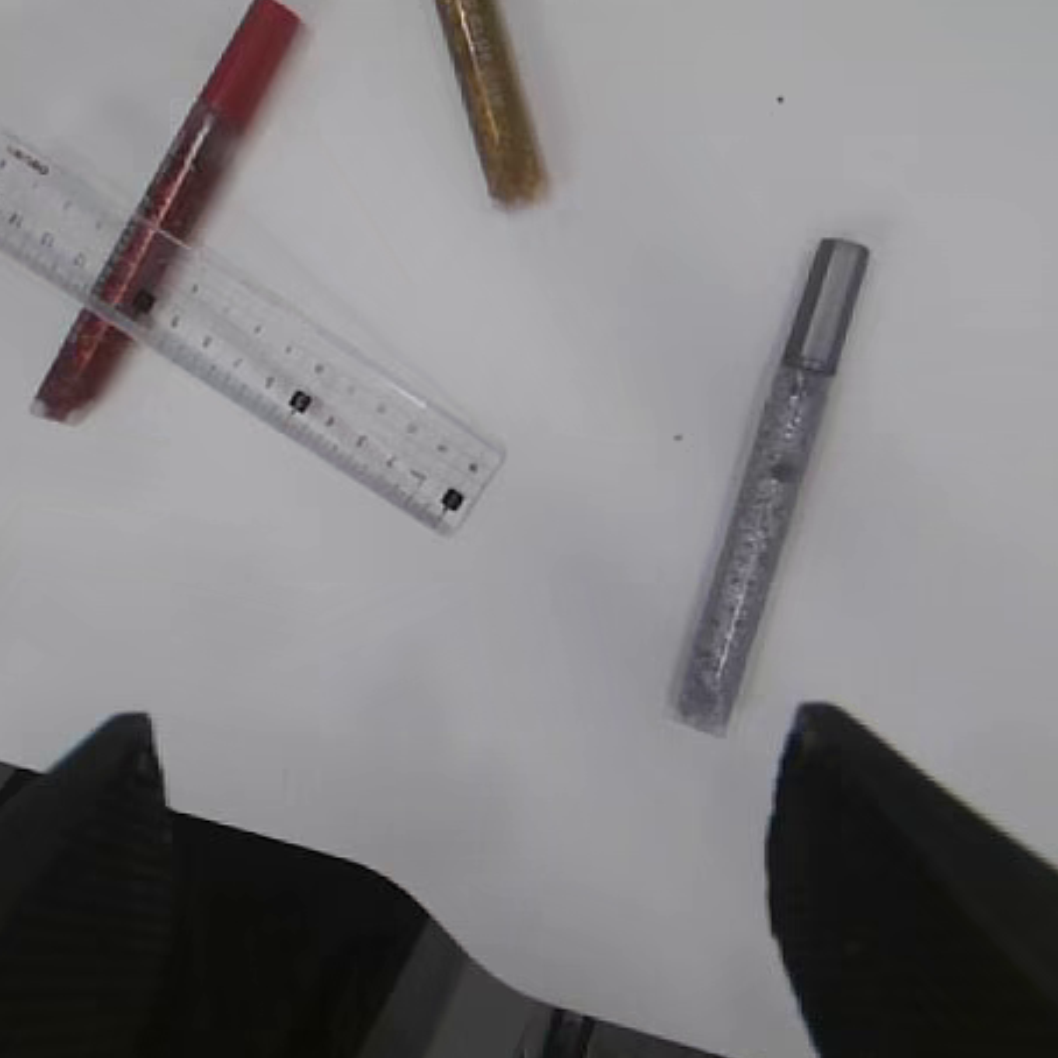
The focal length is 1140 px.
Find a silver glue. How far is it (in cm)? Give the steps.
Location: (772, 485)
Edge pixels: (695, 725), (845, 240)
Size in the image = √((845 - 695)² + (725 - 240)²) = 508 px
Real size ≈ 12.8 cm
Distance from the camera = focal length × real size / size in the image = 1140 × 12.8 / 508 = 28.7 cm
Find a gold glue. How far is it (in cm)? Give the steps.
Location: (490, 92)
Edge pixels: (461, 101), (520, 84)
Size in the image = √((520 - 461)² + (101 - 84)²) = 61 px
Real size ≈ 1.5 cm
Distance from the camera = focal length × real size / size in the image = 1140 × 1.5 / 61 = 28.0 cm
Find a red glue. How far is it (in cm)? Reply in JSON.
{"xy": [168, 208], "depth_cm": 31.0}
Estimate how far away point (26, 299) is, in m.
0.33
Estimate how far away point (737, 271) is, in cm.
29.5
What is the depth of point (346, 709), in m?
0.33
